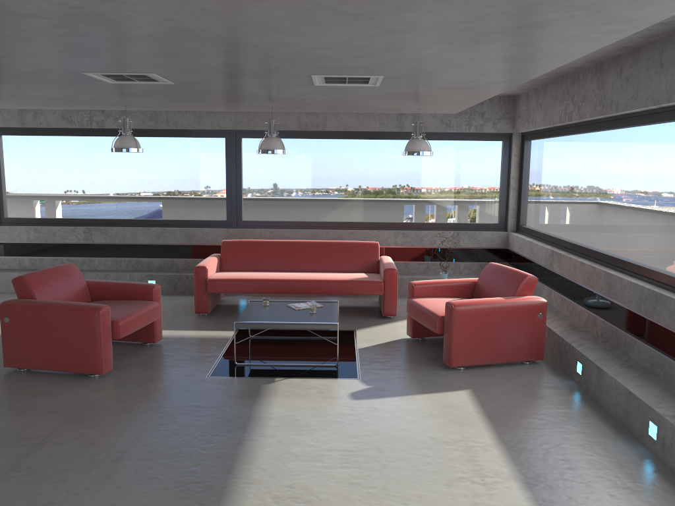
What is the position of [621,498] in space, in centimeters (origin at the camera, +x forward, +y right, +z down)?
(349, 169, 147)

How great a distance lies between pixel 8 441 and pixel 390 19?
149 inches

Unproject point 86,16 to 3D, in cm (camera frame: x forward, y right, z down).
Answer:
(281, -121, -113)

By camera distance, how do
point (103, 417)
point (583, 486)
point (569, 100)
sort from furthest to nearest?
point (569, 100) > point (103, 417) > point (583, 486)

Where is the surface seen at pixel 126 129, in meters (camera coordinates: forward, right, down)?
(7.17, -2.58, -1.52)

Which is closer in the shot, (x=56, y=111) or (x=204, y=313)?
(x=204, y=313)

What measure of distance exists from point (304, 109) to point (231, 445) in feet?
15.0

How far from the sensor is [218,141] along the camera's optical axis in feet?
29.3

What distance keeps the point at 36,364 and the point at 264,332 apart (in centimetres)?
242

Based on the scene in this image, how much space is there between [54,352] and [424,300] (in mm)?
3662

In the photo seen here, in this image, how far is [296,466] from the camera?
381 cm

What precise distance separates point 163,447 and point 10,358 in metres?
2.32

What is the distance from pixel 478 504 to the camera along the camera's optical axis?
11.2 ft

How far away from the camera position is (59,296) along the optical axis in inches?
229

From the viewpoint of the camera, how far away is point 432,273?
9.06 metres

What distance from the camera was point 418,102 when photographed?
252 inches

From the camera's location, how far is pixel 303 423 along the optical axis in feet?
14.6

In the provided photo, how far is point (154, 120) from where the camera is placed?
8738 mm

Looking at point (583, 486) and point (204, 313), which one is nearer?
point (583, 486)

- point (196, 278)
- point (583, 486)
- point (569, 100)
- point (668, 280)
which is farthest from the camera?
point (196, 278)

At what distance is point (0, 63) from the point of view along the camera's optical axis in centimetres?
418

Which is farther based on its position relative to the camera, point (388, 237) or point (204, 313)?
point (388, 237)

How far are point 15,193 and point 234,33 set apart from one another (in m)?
7.42
